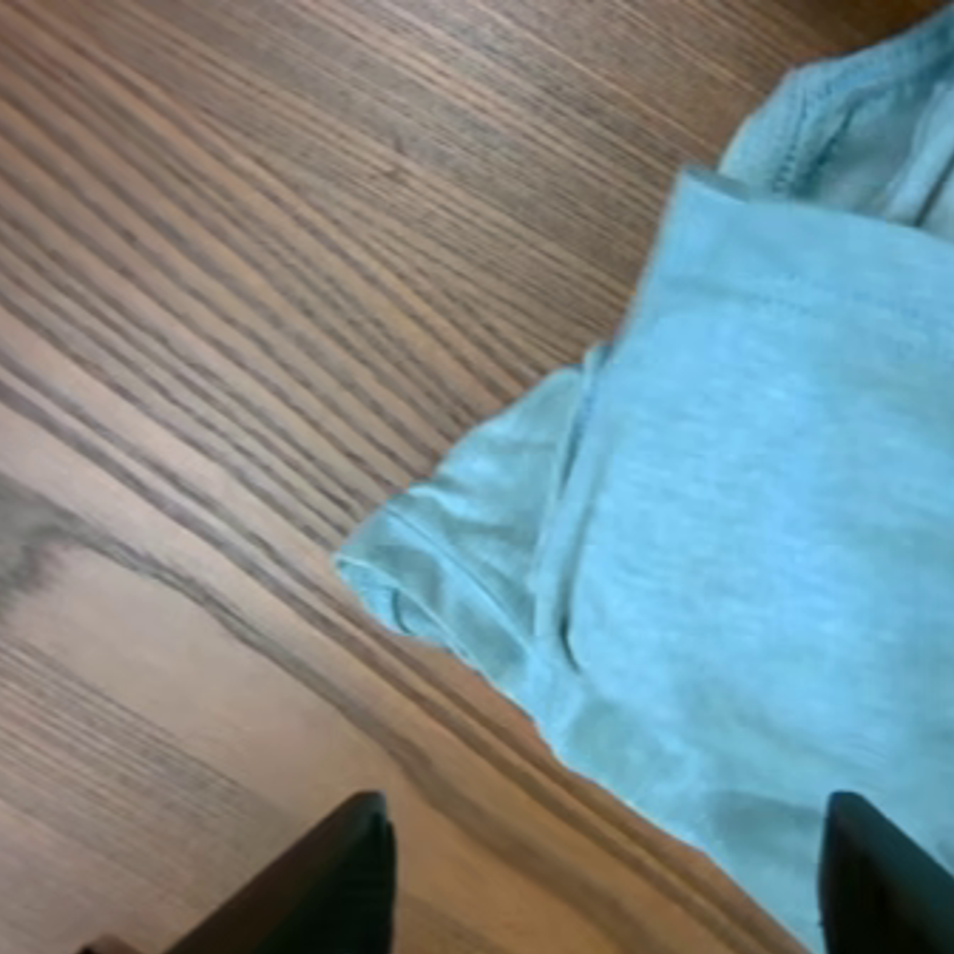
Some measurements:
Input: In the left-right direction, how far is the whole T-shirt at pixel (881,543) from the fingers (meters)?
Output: Estimate: 0.059 m right.
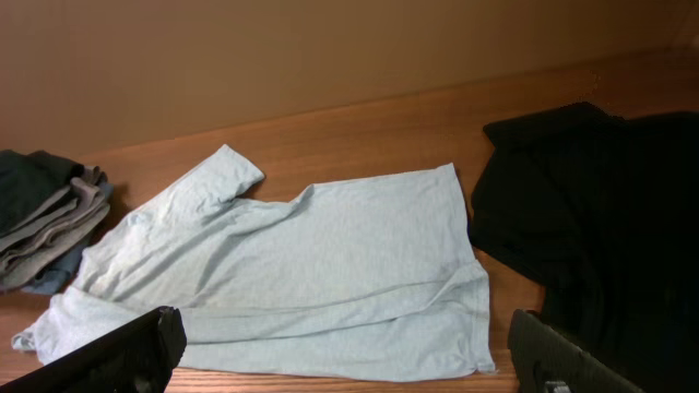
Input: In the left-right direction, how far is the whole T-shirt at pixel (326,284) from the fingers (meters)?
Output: Estimate: 0.030 m left.
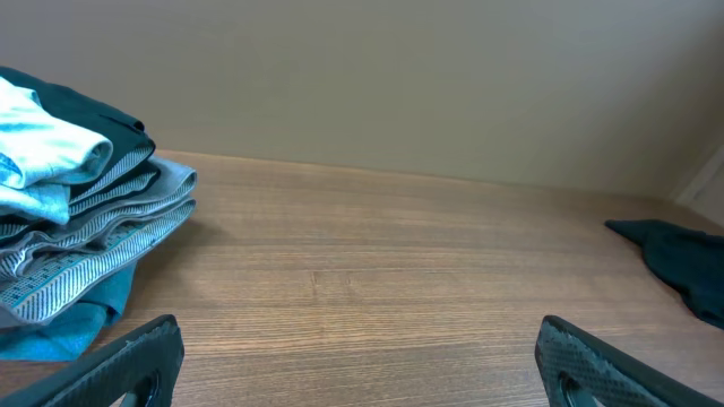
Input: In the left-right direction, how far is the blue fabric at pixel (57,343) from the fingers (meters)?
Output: Estimate: 0.201 m left.
